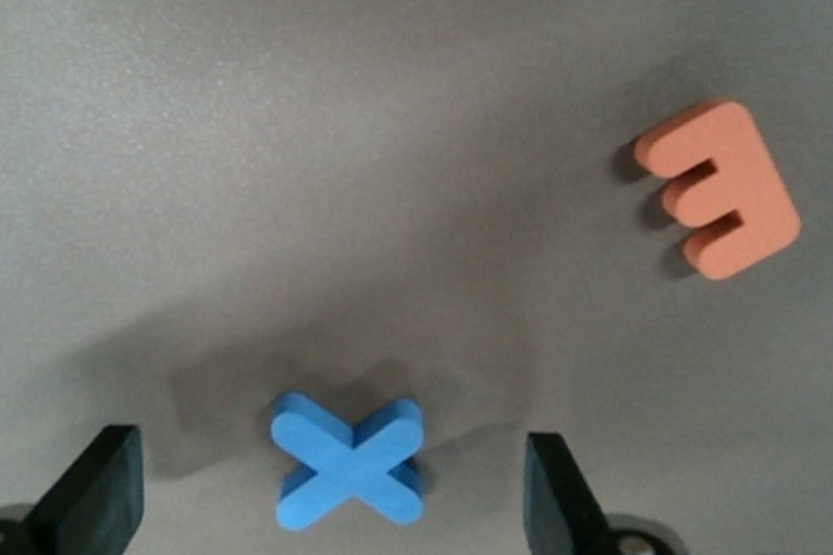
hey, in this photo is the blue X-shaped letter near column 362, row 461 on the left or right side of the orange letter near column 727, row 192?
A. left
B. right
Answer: A.
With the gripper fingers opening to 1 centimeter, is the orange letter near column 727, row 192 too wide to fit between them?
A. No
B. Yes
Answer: B.
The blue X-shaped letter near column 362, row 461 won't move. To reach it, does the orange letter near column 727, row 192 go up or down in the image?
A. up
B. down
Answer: B.
